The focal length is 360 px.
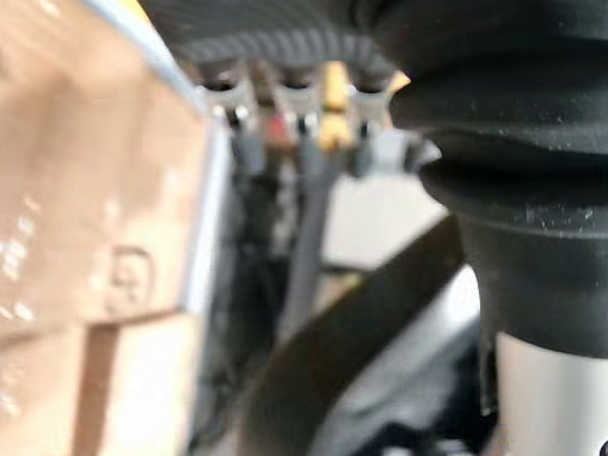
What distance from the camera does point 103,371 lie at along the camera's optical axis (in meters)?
0.403

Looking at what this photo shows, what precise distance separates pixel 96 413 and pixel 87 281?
16.5 cm

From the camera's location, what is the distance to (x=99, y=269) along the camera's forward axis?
1.215 feet

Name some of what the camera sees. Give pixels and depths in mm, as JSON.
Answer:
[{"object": "cardboard box", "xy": [34, 184], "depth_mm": 272}]

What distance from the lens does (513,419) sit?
70mm

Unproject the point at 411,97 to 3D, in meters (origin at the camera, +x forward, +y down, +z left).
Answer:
(0.061, -0.022, -0.018)

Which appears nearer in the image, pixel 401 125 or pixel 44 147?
pixel 401 125

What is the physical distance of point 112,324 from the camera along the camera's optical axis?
0.408 m

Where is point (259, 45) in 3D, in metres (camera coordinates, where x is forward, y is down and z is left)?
(0.096, -0.047, 0.011)

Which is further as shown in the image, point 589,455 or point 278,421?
point 278,421

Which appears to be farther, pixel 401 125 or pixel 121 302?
pixel 121 302

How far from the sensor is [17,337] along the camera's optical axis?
288 millimetres

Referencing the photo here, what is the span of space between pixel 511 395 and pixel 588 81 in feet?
0.190

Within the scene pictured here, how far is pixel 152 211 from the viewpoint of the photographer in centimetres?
44.1

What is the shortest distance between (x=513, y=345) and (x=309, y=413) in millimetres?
84

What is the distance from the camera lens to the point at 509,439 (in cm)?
7.2

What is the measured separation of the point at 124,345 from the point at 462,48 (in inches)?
18.64

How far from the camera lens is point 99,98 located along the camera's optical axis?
320mm
